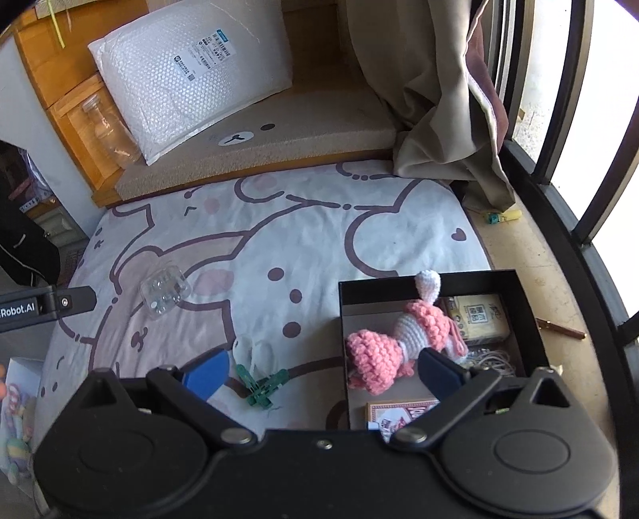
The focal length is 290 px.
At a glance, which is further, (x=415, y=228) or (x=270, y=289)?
(x=415, y=228)

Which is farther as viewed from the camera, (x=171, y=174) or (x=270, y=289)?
(x=171, y=174)

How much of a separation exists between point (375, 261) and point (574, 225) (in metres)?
0.304

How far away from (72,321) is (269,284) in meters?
0.375

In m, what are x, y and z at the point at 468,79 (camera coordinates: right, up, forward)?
(0.200, 0.276, 0.313)

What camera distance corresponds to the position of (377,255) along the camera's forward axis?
38.0 centimetres

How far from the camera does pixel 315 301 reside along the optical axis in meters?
0.348

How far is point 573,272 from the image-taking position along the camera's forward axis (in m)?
0.300

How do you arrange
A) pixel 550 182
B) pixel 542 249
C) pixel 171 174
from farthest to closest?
pixel 171 174, pixel 542 249, pixel 550 182

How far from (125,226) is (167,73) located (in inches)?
12.55

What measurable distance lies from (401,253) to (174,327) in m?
0.310

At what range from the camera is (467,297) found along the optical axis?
1.006 ft

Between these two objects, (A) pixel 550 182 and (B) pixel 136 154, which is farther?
(B) pixel 136 154

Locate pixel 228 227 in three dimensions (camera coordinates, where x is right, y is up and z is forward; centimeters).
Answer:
(-15.0, 7.7, 44.0)

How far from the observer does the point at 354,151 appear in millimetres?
486

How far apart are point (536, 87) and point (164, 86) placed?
26.68 inches

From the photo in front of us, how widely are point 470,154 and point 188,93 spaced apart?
53.6 centimetres

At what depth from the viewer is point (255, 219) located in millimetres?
439

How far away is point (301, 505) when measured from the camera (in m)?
0.038

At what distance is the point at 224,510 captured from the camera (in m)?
0.035

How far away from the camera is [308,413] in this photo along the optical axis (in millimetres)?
276

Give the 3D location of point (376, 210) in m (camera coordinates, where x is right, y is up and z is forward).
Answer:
(0.075, 0.097, 0.427)

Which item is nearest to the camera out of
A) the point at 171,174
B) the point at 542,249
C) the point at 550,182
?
the point at 550,182
